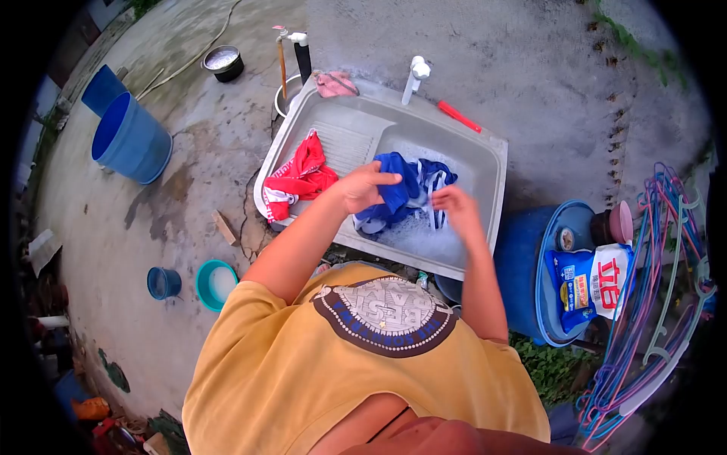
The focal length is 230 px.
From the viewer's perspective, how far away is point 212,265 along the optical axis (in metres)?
1.263

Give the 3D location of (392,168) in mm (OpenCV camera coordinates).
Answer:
(51, -109, 457)

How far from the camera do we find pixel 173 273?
47.51 inches

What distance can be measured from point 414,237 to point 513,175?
58.0 cm

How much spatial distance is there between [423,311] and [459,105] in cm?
71.3

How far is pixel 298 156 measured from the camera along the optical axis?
2.226ft

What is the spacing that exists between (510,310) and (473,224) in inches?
23.05

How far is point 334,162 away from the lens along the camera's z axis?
0.728 m

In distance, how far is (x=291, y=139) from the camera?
0.688 meters

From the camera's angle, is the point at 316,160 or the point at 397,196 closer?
the point at 397,196

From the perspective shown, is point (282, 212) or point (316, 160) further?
point (316, 160)

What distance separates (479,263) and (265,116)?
174.3 centimetres

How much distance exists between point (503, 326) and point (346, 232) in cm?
47.9

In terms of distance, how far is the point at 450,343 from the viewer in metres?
0.235

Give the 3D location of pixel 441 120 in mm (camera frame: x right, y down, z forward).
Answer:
(258, -353, 724)

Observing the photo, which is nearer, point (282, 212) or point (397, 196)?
point (397, 196)

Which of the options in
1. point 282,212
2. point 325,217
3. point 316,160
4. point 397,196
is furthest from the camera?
point 316,160

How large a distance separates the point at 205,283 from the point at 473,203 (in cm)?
157.8

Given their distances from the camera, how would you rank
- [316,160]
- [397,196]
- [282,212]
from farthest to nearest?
1. [316,160]
2. [282,212]
3. [397,196]

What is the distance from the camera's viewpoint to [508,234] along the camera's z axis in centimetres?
76.8

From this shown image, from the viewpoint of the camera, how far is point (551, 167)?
759 mm

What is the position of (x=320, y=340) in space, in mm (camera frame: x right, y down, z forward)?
(-48, 122, 217)

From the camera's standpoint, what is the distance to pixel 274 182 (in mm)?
595
